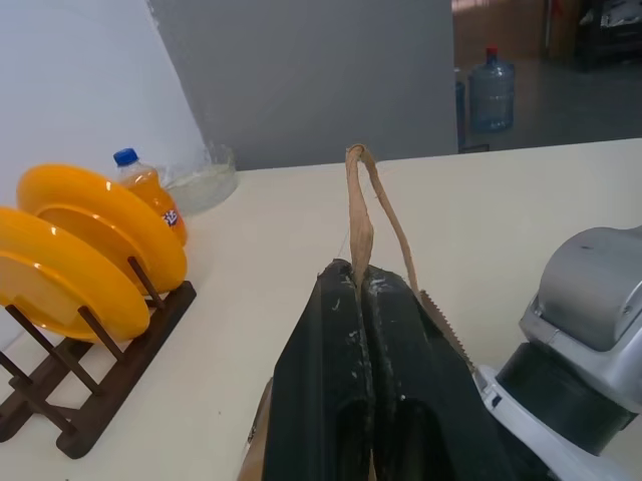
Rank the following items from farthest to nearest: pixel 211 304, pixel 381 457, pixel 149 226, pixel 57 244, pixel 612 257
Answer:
pixel 211 304 > pixel 149 226 > pixel 57 244 > pixel 612 257 > pixel 381 457

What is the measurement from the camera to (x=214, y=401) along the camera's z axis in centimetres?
35.5

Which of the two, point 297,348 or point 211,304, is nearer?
point 297,348

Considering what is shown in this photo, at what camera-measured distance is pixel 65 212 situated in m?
0.372

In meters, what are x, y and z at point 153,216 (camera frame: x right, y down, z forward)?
(-0.158, -0.027, 0.377)

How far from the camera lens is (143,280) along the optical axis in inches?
16.49

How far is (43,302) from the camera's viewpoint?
0.367 metres

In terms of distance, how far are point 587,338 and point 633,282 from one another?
0.030m

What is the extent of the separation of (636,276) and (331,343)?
0.153 meters

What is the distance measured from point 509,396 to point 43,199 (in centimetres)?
41.3

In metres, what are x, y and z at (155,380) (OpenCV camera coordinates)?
(-0.161, 0.134, 0.390)

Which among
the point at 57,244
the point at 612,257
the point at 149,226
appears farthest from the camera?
the point at 149,226

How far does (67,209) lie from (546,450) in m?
0.407

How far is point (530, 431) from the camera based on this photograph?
164 mm

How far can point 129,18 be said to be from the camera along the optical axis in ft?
2.140

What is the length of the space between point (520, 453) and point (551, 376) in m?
0.036

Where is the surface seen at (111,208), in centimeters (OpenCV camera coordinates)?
(-19.3, -3.4, 36.6)

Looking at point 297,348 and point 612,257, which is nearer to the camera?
point 297,348

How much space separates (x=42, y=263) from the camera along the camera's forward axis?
314 mm

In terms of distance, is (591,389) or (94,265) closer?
(591,389)

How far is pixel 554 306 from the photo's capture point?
0.587 ft

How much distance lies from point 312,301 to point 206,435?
30.7 centimetres

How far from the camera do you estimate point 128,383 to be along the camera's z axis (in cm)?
38.2
